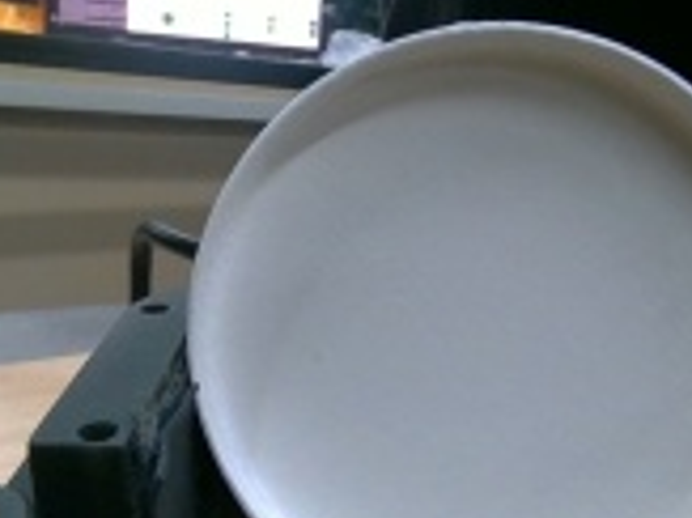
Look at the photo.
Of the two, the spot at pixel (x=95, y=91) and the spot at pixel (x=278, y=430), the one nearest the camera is the spot at pixel (x=278, y=430).
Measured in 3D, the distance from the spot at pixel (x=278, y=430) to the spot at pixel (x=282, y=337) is 0.9 centimetres.
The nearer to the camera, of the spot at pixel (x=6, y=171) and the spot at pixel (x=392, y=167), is the spot at pixel (x=392, y=167).
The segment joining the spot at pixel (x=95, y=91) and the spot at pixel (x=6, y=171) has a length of 20.2 centimetres.
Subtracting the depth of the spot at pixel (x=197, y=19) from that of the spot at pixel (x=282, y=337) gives -195.7 centimetres.
